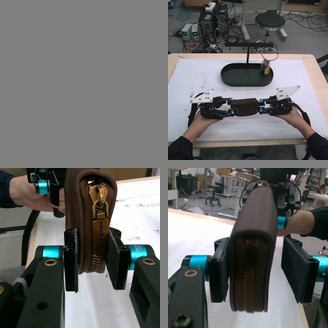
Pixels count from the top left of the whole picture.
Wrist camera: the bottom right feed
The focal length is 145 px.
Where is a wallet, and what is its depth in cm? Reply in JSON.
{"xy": [253, 250], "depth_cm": 8.4}
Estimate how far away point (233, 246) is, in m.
0.09
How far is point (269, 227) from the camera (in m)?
0.09
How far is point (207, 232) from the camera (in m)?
0.44
